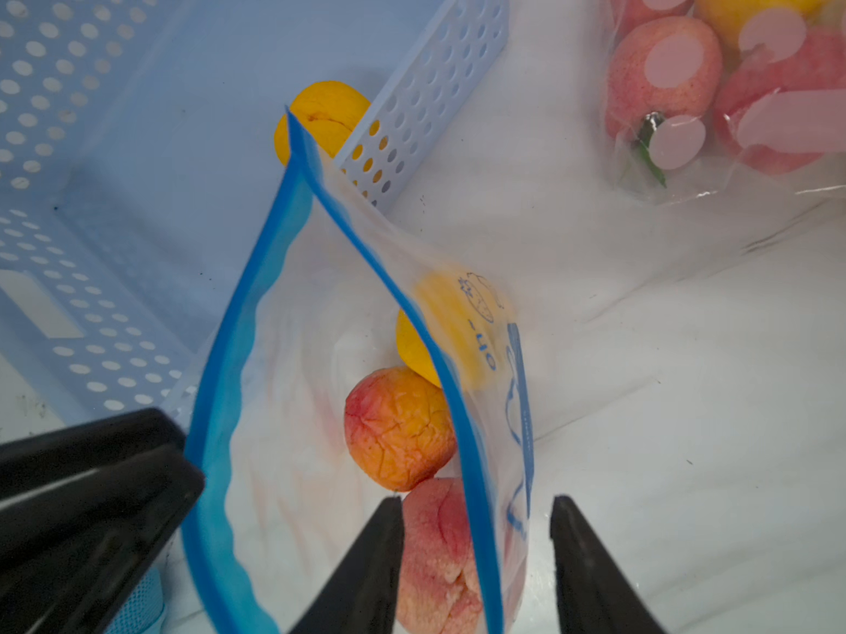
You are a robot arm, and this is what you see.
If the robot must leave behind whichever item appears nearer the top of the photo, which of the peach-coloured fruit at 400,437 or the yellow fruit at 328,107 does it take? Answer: the peach-coloured fruit
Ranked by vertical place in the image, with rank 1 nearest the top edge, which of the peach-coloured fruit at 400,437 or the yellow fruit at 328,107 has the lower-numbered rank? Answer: the yellow fruit
